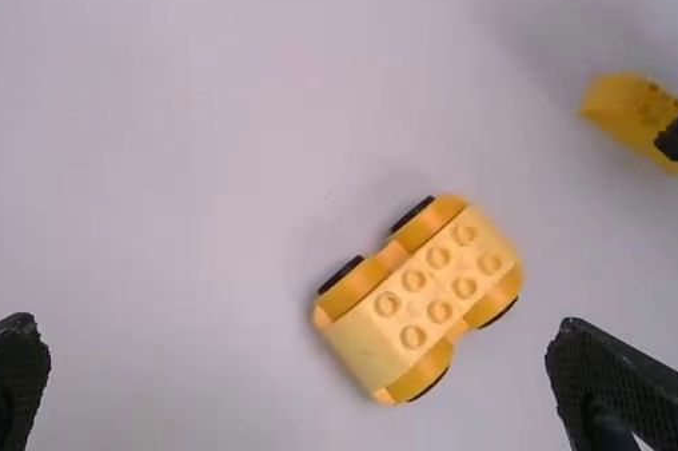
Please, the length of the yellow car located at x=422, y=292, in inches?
~3.5 in
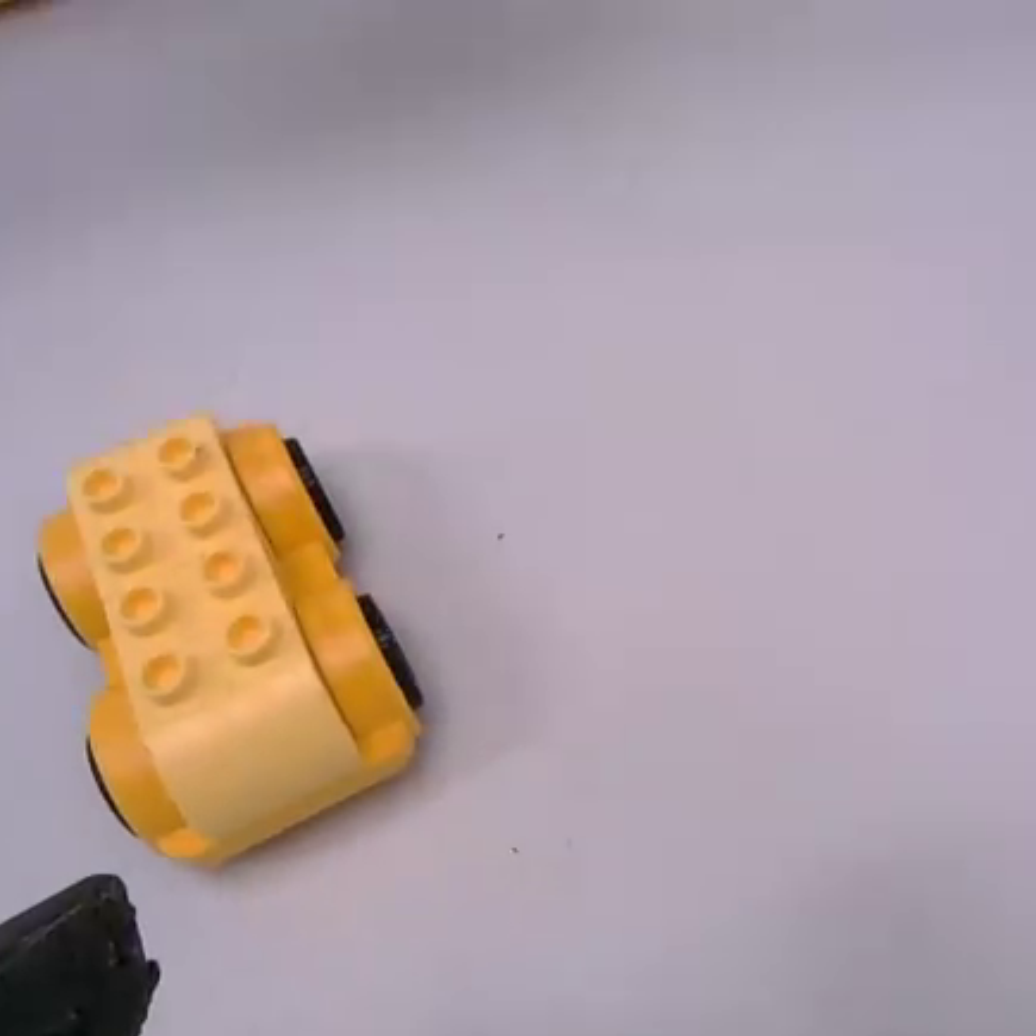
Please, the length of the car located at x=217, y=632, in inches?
~3.5 in
